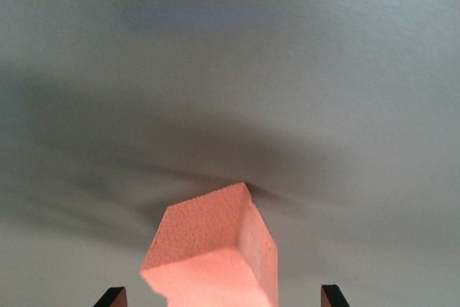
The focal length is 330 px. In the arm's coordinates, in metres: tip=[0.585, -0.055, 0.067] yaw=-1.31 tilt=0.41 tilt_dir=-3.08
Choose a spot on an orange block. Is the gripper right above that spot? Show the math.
Orange block: at (211, 260)
Going straight down, the gripper lands at: (228, 271)
Offset right in the image ≈ -0.008 m
Offset up in the image ≈ 0.007 m
Image right, in the arm's axes = (cos(yaw), sin(yaw)) = (cos(-1.31), sin(-1.31)) = (0.258, -0.966)
Image up, in the arm's axes = (-sin(yaw), cos(yaw)) = (0.966, 0.258)
Move = offset right × image right + offset up × image up = -0.008 × (0.258, -0.966) + 0.007 × (0.966, 0.258) = (0.005, 0.010) m
Target = tip + move = (0.585, -0.055) + (0.005, 0.010) = (0.590, -0.045) m
Distance to move = √(0.005² + 0.010²) = 0.011 m
Lined up (within 0.02 m)? 0.011 < 0.02, so yes
